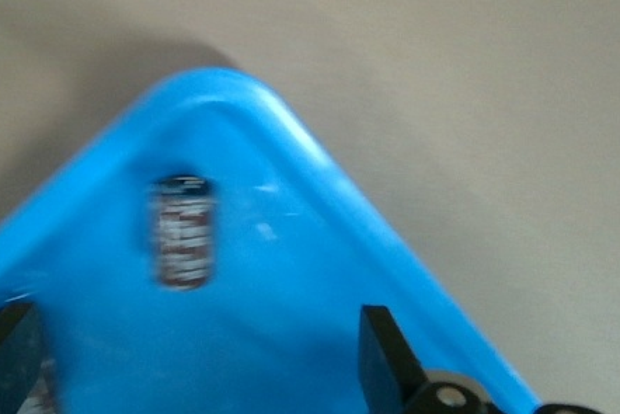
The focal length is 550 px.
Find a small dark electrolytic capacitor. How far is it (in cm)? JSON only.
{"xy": [183, 233], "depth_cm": 23.4}
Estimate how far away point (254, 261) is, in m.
0.277
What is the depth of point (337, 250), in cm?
28.3
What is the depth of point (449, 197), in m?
0.286
